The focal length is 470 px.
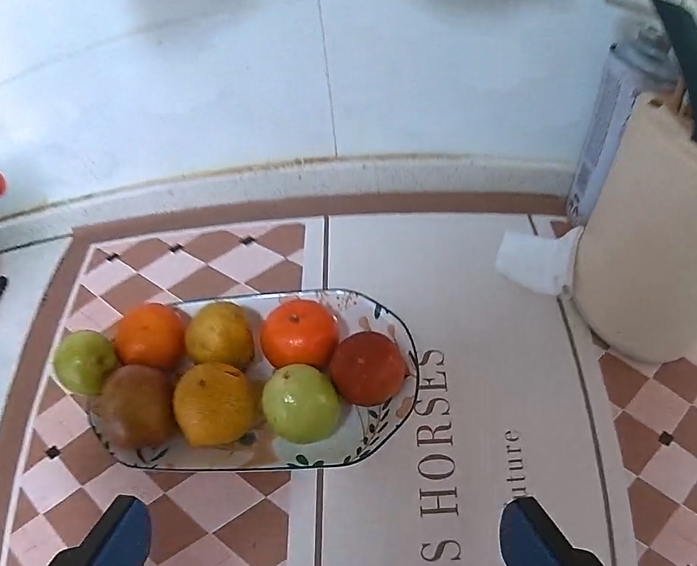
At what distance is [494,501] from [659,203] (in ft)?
0.825

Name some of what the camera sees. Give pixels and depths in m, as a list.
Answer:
- oblong floral plate [373,441]: 0.314 m

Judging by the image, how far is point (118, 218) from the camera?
0.523m

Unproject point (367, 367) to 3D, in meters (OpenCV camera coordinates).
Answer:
(0.013, 0.058, 0.318)

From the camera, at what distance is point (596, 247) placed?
0.367 meters

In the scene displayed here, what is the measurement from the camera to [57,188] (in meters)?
0.492

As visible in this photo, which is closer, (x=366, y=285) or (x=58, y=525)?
(x=58, y=525)

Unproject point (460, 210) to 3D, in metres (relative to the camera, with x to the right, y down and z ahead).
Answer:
(0.122, -0.083, 0.502)

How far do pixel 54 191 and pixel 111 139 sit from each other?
0.119 meters

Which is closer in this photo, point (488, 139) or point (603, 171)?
point (603, 171)

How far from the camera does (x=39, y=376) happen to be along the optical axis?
0.394 meters

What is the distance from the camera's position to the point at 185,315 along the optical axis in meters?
0.397

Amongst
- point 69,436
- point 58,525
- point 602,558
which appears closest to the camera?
point 602,558

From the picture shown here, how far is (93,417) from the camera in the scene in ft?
1.084

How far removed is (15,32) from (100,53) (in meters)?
0.101

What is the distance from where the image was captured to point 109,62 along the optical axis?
1.249 feet

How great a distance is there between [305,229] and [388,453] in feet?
0.844

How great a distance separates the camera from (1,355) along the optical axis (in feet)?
1.363
